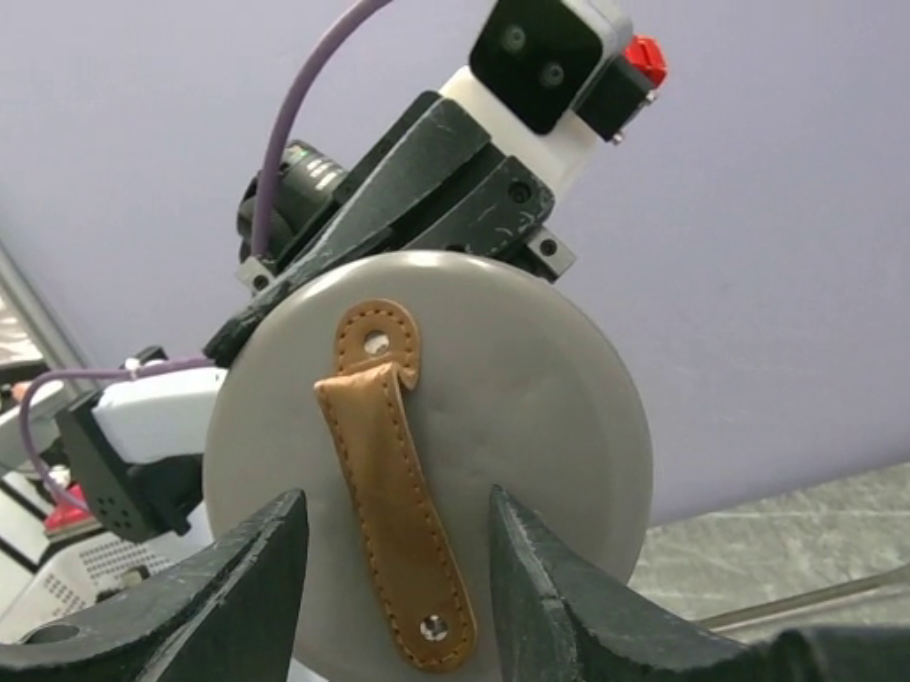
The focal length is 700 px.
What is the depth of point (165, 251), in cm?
74.9
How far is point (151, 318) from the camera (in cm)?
79.1
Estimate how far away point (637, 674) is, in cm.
4.6
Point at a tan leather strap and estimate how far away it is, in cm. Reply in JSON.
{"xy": [393, 477], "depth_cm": 15.0}
